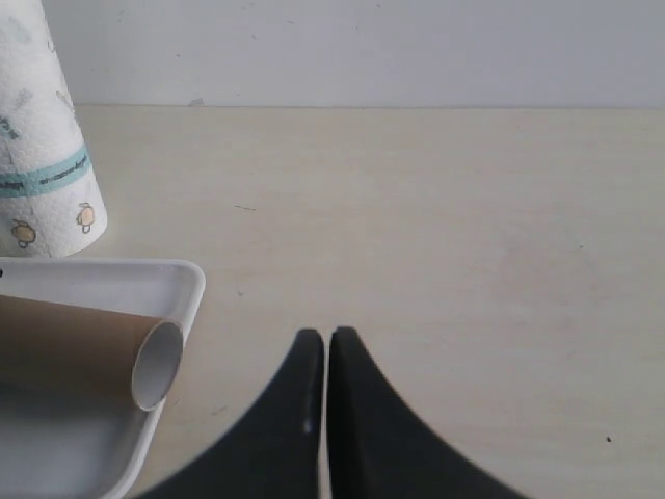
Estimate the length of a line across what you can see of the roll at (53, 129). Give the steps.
True size ≈ 16.2 cm
Edges: (53, 44), (53, 256)
Size in pixels = 256 − 44 = 212 px
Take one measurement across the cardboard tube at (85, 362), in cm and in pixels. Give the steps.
True size ≈ 4.5 cm
Edges: (81, 393), (93, 309)
Size in pixels = √((93 − 81)² + (393 − 309)²) = 85 px
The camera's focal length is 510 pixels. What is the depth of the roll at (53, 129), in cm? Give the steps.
Distance = focal length × true size / size in pixels = 510 × 16.2 / 212 = 39.0 cm
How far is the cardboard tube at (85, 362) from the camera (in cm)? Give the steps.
Distance = focal length × true size / size in pixels = 510 × 4.5 / 85 = 27.0 cm
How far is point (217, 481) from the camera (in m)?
0.061
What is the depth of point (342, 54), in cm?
61.6
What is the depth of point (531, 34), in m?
0.586
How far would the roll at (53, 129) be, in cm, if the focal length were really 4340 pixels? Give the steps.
Distance = focal length × true size / size in pixels = 4340 × 16.2 / 212 = 331.6 cm
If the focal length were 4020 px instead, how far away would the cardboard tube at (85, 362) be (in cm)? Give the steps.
Distance = focal length × true size / size in pixels = 4020 × 4.5 / 85 = 212.8 cm
